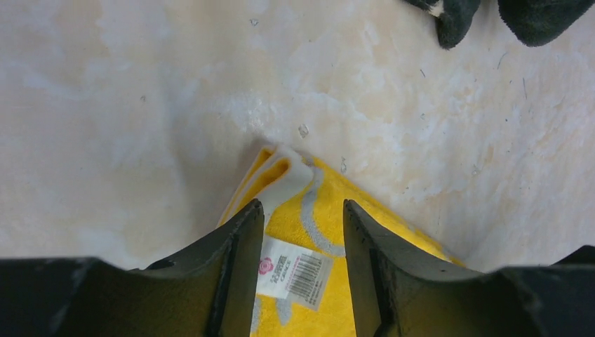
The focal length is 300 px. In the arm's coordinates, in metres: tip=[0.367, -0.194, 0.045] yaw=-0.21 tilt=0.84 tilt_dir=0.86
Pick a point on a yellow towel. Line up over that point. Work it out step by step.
Yellow towel: at (300, 189)
Going straight down, the gripper lands at: (290, 201)
Gap right in the picture ≈ 0.005 m
Gap up in the picture ≈ 0.006 m
Picture right, in the arm's axes = (cos(yaw), sin(yaw)) = (cos(-0.21), sin(-0.21)) = (0.978, -0.208)
Picture up, in the arm's axes = (-sin(yaw), cos(yaw)) = (0.208, 0.978)
Move = gap right × picture right + gap up × picture up = 0.005 × (0.978, -0.208) + 0.006 × (0.208, 0.978) = (0.006, 0.005) m
Target = tip + move = (0.367, -0.194) + (0.006, 0.005) = (0.373, -0.189) m
Length of the move = √(0.006² + 0.005²) = 0.008 m
Already lined up (within 0.02 m)? 0.008 < 0.02, so yes
